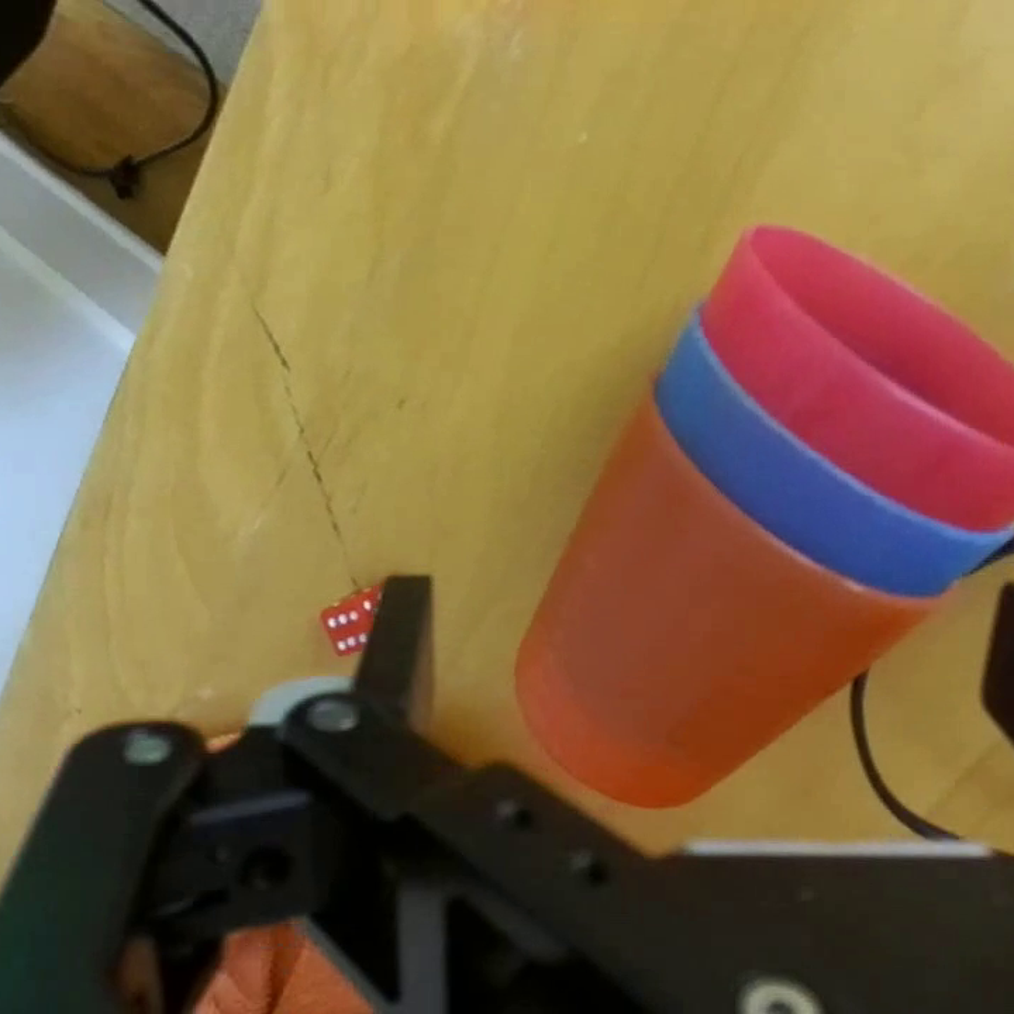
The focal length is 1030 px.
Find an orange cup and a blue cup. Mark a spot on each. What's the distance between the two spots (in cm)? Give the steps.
Orange cup: at (690, 621), depth ≈ 20.2 cm
Blue cup: at (818, 472), depth ≈ 17.8 cm
Gap in the image plane ≈ 3.3 cm
Depth gap = 20.2 − 17.8 = 2.4 cm
Distance = √(gap in the image plane² + depth gap²) = √(3.3² + 2.4²) = 4.1 cm
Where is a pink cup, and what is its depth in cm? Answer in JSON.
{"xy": [873, 379], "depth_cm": 16.9}
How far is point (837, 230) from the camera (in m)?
0.238
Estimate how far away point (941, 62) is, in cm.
22.2
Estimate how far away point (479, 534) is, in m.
0.295
